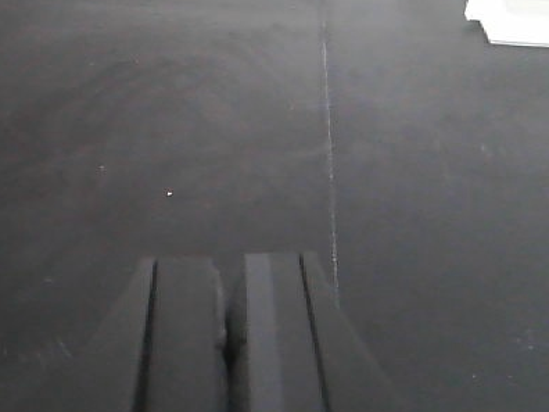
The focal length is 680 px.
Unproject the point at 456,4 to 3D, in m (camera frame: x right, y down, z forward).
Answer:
(0.173, -0.191, 0.647)

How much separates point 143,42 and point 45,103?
122mm

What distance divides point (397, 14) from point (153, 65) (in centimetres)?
24.3

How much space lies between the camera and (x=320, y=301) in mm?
101

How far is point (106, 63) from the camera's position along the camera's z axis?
517mm

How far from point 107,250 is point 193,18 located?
313mm

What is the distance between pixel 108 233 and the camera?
1.181ft

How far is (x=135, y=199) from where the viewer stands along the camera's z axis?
0.385 metres

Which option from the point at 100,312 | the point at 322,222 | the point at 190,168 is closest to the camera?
the point at 100,312

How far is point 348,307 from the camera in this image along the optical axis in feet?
1.088

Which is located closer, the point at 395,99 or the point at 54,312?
the point at 54,312

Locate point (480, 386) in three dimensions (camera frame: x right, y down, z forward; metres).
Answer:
(0.085, 0.074, 0.303)

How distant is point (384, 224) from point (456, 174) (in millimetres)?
73

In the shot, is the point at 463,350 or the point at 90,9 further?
the point at 90,9

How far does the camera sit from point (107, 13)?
0.595m

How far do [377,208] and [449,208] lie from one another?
0.135ft

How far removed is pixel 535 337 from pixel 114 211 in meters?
0.218

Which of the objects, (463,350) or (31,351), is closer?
(31,351)

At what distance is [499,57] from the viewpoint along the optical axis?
0.560 metres

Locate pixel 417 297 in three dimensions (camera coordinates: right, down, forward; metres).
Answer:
(0.068, 0.043, 0.341)

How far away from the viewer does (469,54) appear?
1.845 ft

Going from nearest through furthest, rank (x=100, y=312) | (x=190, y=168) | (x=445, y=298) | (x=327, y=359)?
(x=327, y=359), (x=100, y=312), (x=445, y=298), (x=190, y=168)

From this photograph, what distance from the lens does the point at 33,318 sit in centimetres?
31.0
